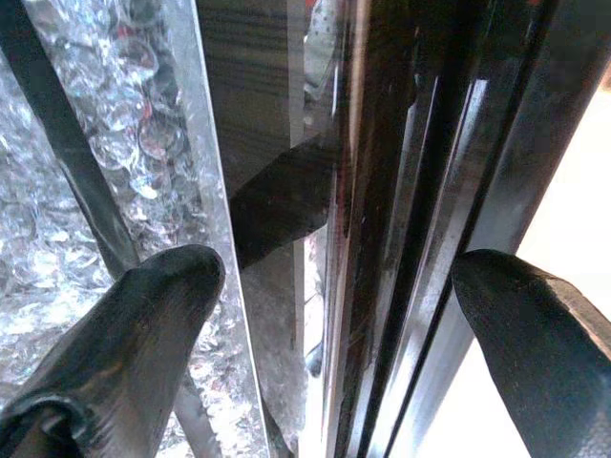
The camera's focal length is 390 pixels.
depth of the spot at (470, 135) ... 91 millimeters.
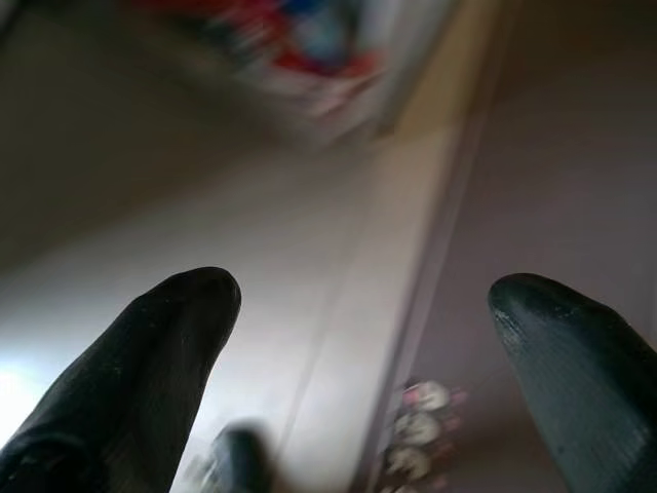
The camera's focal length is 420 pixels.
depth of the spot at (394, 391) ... 635 millimeters.
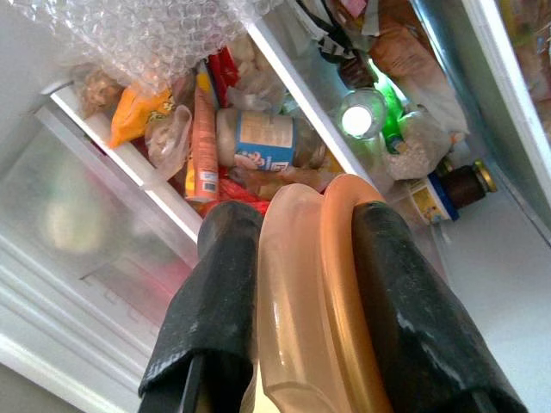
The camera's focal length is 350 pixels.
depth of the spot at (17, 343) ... 491 millimeters.
